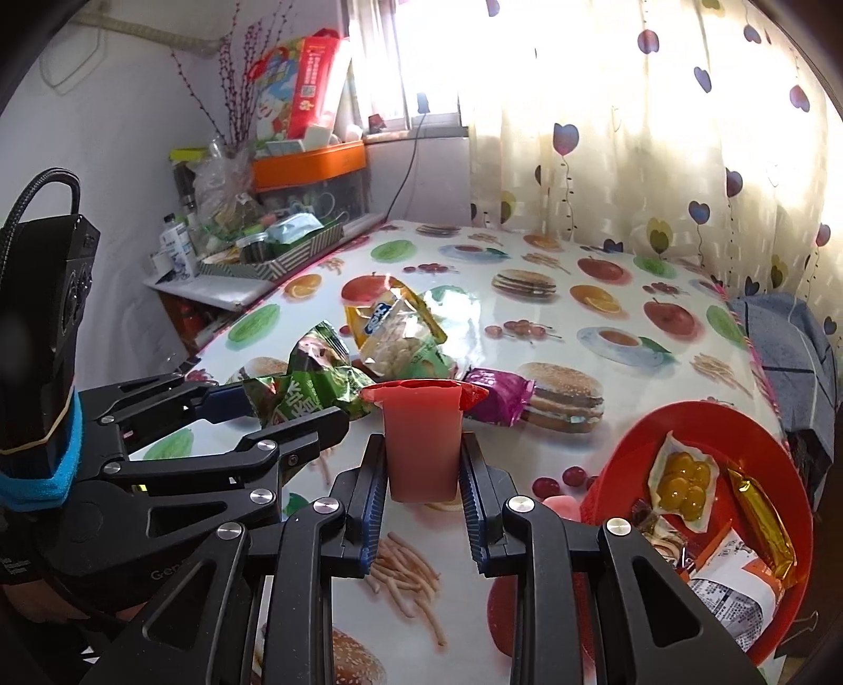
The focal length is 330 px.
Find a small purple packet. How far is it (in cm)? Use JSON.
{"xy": [498, 394], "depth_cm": 24.3}
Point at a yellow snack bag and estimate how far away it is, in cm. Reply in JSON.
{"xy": [392, 338], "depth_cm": 25.2}
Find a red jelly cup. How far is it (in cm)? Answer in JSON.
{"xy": [422, 442], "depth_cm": 10.7}
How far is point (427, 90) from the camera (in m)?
0.581
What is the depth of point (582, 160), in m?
0.453
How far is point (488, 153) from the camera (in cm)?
56.4
